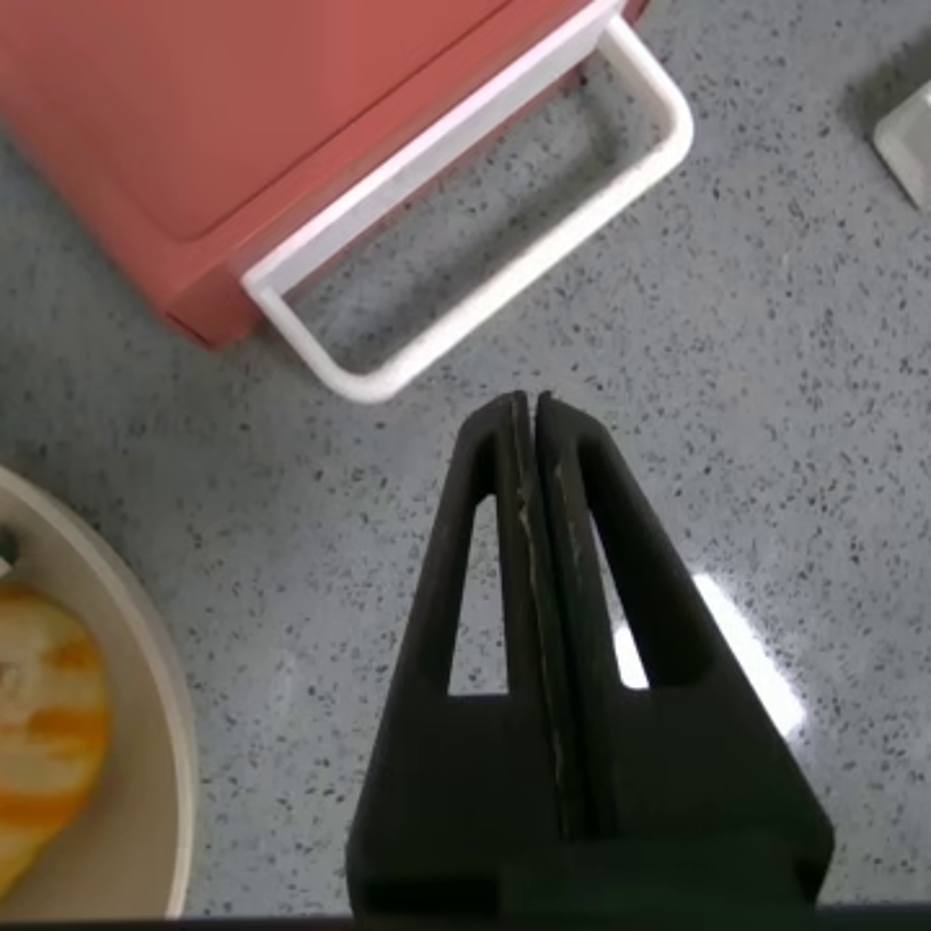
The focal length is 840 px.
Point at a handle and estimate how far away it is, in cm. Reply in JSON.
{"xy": [296, 270], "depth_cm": 25.8}
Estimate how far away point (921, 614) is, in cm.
31.6
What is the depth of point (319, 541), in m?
0.299
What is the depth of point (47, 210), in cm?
29.6
